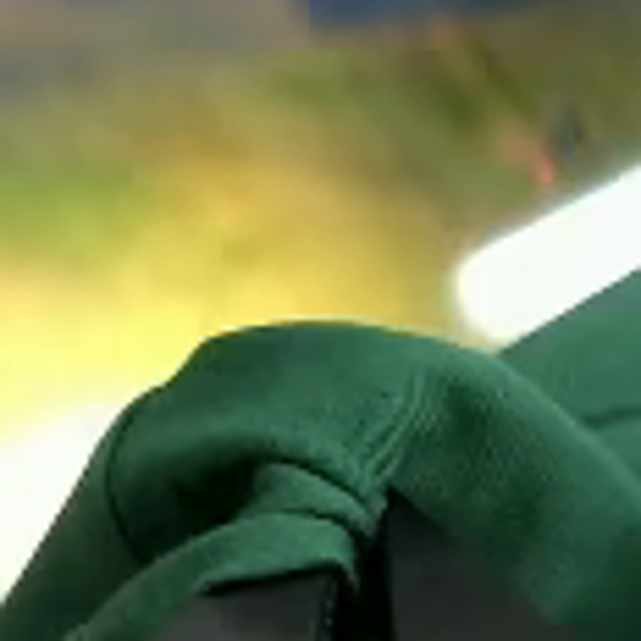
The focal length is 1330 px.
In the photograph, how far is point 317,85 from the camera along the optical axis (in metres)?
0.832

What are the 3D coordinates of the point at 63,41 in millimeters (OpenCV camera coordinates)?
(-145, -158, 756)

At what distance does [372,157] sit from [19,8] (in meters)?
0.227

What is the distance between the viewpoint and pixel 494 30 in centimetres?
94.3

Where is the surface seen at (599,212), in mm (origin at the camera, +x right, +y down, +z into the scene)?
(188, -73, 893)

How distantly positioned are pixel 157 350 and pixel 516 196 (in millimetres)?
293

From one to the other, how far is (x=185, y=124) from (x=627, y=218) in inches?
12.63

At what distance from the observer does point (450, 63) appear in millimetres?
905

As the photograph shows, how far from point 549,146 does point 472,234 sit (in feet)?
0.387

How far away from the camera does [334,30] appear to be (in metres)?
0.862

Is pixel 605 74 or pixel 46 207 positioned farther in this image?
pixel 605 74

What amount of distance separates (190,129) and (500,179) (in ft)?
0.714

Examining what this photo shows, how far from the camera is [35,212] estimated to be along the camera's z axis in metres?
0.696

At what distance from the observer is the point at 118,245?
0.709m

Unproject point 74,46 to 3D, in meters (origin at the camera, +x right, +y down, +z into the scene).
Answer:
(-0.139, -0.155, 0.758)

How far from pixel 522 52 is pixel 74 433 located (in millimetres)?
463

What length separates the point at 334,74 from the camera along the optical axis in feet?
2.783

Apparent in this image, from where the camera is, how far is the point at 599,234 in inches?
34.76

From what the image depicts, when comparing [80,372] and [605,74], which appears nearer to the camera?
[80,372]

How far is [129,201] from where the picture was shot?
0.725 metres
